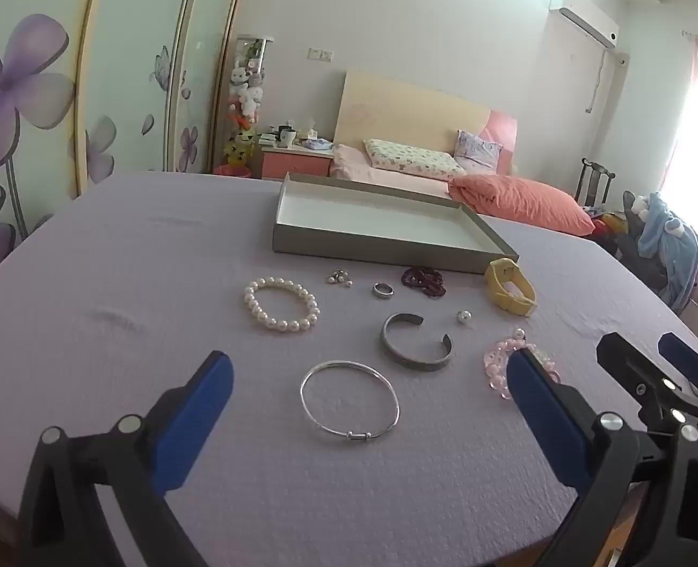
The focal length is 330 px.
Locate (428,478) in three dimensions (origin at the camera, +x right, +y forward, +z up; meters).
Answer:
(0.048, 0.180, -0.126)

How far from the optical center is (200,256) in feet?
1.093

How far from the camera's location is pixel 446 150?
7.645ft

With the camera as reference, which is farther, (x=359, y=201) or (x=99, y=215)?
(x=359, y=201)

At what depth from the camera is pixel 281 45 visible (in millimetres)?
1804

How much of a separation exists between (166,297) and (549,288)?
0.495 meters

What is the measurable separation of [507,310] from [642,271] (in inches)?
83.44

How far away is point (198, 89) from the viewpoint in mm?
1512

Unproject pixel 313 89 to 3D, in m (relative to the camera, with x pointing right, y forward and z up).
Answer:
(-0.269, 2.025, 1.355)

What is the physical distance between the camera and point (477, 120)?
2.226 meters

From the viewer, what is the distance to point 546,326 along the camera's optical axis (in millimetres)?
344

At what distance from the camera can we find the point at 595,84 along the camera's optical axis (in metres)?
2.108

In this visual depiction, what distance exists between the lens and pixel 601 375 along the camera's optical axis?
0.279 metres

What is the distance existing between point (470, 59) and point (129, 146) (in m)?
2.377

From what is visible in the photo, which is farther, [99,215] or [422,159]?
[422,159]

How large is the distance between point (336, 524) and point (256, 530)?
0.144ft

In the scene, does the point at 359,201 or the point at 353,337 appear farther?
the point at 359,201
